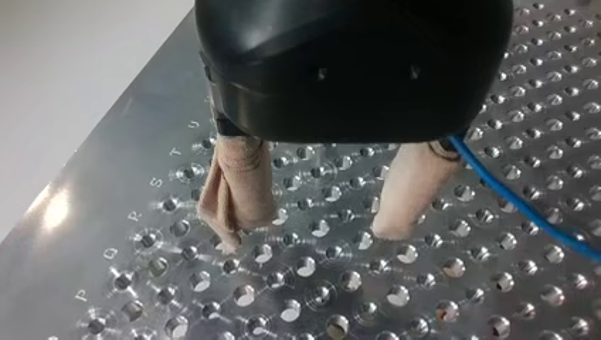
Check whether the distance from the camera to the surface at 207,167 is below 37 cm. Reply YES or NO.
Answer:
YES
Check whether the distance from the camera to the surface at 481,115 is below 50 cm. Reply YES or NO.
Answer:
YES
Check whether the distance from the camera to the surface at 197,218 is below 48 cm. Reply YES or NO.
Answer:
YES
